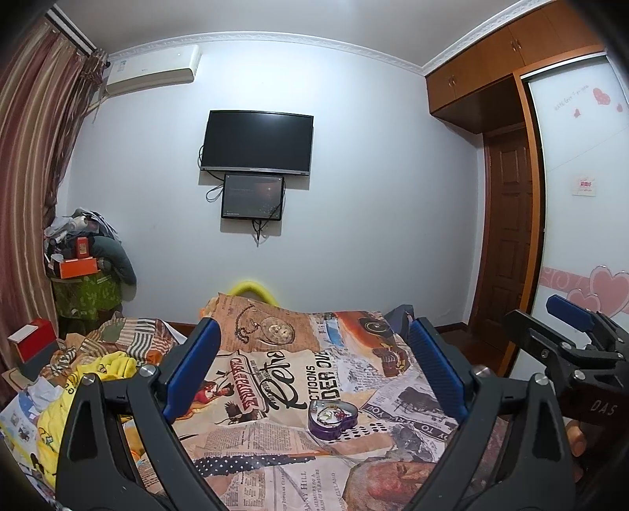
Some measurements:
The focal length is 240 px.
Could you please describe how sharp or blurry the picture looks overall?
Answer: Fairly sharp overall
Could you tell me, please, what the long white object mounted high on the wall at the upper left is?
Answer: An air conditioner
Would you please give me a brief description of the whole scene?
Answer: This is a bedroom with pale walls, seen past dark gripper arms with blue pads. A bed with a printed cover fills the lower middle, with screens on the wall beyond it. There are striped curtains and piled belongings on the left, and brown cupboards and a door on the right.
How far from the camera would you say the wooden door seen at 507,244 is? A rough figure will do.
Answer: 162 centimeters.
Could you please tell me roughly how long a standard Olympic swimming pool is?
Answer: An Olympic swimming pool is 50 metres long.
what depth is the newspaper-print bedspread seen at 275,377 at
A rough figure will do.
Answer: 53 centimeters.
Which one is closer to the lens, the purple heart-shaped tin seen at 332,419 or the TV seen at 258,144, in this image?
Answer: The purple heart-shaped tin.
